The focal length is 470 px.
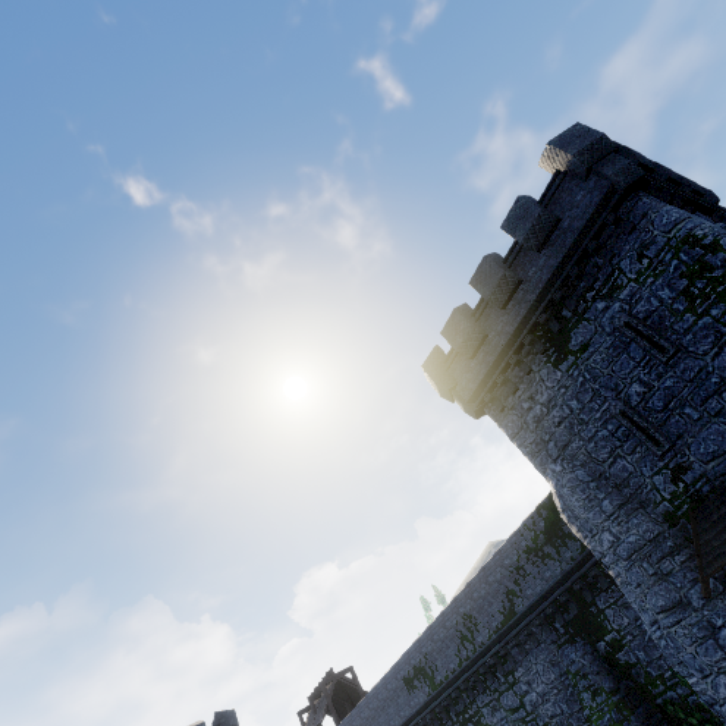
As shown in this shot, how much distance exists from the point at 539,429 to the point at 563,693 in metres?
12.3

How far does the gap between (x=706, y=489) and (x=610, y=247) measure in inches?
307

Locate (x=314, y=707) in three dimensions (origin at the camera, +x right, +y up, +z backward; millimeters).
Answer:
(-3957, -27713, -39619)

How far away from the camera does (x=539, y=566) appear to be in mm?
21116

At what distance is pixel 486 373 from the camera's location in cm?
1898

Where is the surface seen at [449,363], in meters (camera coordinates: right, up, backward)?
(3.76, 0.11, -20.49)

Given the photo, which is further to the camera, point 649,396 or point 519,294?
point 519,294

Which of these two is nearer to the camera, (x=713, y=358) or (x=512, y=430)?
(x=713, y=358)

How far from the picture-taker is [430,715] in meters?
27.5

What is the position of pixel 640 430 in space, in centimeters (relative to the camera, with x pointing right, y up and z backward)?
(871, -204, -1487)

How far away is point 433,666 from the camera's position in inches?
1055

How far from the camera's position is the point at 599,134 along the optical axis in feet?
49.8

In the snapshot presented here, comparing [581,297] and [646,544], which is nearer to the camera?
[646,544]

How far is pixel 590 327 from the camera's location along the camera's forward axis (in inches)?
631

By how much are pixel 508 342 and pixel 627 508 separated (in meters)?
6.77

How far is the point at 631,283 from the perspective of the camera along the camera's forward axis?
14865mm

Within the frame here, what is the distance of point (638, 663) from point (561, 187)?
59.3 ft

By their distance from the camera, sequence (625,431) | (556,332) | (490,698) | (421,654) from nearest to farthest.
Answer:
(625,431) < (556,332) < (490,698) < (421,654)

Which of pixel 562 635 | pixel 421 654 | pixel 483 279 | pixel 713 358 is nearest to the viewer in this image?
pixel 713 358

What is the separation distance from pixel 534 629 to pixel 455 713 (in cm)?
817

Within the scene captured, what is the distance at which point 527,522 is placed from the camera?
21475 mm

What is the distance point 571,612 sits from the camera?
20.6 meters

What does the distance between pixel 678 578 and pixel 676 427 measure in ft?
14.1
